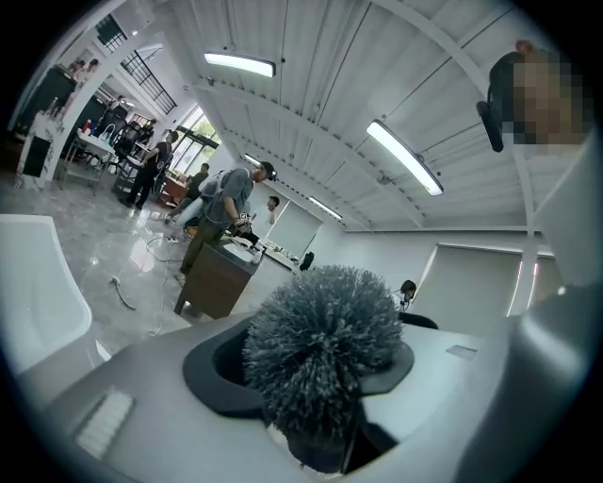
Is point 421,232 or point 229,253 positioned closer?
point 229,253

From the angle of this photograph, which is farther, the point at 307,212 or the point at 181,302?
the point at 307,212

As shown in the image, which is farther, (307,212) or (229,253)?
(307,212)

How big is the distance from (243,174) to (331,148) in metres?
1.500

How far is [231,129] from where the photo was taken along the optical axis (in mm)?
3301

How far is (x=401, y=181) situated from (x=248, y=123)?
3461 millimetres

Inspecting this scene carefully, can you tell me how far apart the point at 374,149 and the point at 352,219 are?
2.667 m

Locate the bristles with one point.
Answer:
(325, 343)

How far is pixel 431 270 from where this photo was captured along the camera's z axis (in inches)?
79.92

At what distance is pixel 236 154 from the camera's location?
4066 millimetres

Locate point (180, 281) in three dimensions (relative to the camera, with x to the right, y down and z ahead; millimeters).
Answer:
(-1397, 471, 1331)

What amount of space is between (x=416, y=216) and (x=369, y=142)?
64.96 inches

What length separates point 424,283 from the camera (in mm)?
2040

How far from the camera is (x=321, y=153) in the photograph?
8.351 feet

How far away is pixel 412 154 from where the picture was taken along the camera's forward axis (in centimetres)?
112.1

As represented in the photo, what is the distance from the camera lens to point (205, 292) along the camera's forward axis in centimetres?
100.6

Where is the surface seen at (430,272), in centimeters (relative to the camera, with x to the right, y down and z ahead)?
(232.6, 56.4, 203.0)

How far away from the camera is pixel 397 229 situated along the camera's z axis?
10.115 ft
